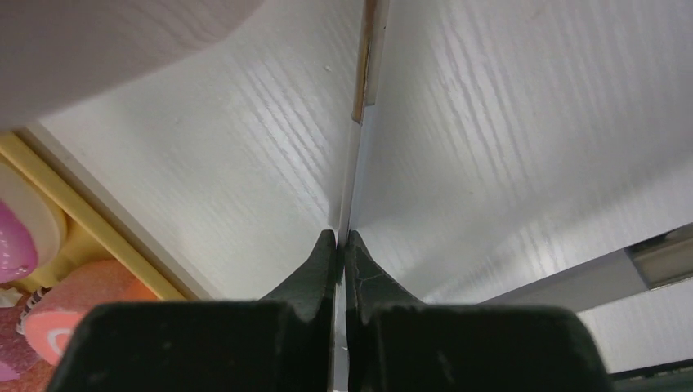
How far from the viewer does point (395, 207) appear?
150mm

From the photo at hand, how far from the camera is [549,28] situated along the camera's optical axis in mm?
110

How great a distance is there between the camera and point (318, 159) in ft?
0.467

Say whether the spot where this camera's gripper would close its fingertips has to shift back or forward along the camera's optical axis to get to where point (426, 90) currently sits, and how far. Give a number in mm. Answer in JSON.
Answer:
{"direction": "back", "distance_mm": 26}

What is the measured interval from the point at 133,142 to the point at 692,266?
237mm

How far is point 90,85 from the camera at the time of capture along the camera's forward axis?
0.448ft

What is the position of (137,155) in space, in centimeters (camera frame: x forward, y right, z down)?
(15.1, -8.9, -1.8)

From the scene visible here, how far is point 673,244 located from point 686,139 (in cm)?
4.7

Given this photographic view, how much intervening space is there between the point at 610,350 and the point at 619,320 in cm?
2.3

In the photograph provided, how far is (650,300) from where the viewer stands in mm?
161

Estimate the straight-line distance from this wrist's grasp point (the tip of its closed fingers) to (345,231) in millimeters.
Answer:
6

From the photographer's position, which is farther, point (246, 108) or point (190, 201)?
point (190, 201)

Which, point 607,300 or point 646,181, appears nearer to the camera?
point 646,181

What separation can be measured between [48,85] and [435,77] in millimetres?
149

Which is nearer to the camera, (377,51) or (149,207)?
(377,51)

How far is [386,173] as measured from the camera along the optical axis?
142 millimetres

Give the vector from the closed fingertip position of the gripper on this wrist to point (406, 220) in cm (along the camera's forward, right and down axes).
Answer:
(0.3, 2.8, -0.7)

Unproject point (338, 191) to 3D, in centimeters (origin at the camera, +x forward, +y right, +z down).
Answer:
(14.9, -0.2, -0.2)

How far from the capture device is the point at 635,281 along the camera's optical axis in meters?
0.151

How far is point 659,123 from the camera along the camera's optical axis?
12.1cm

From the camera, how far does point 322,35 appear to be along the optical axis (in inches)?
4.66

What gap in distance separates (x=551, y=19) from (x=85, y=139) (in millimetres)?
182

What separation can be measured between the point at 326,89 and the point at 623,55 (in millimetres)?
97

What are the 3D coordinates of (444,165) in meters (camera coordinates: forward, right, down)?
(0.138, 0.039, -0.012)

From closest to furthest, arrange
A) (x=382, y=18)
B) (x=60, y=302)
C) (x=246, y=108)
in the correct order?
(x=382, y=18)
(x=246, y=108)
(x=60, y=302)

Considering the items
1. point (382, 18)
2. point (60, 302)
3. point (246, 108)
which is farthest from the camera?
point (60, 302)

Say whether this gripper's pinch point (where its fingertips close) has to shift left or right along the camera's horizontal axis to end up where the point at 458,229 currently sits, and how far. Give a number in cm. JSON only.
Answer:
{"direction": "right", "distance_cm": 5.1}
